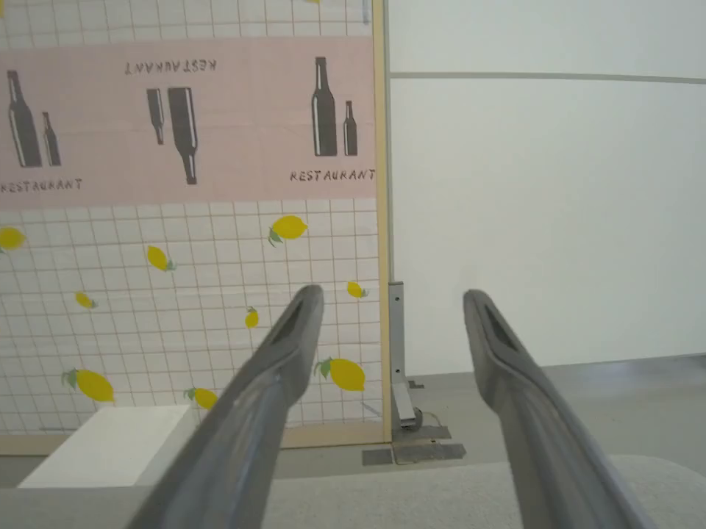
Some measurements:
The distance from the camera to the spot at [629, 470] minus the distance to the spot at [264, 401] comes out to 0.28 meters.
The distance from the camera to the spot at [84, 255] minus the distance to the spot at [543, 414] comes out to 0.71 meters.
The distance from the camera to the spot at [557, 318] minus the distance to the spot at [45, 336] comes out to 0.15 meters.
The estimated depth of the spot at [198, 160] from the camera is 0.73 meters.
The estimated distance from the spot at [198, 160] to the spot at [84, 255] is 0.32 meters.
The real-world distance between the spot at [264, 401] and the spot at [45, 336] is approximately 1.00 meters.
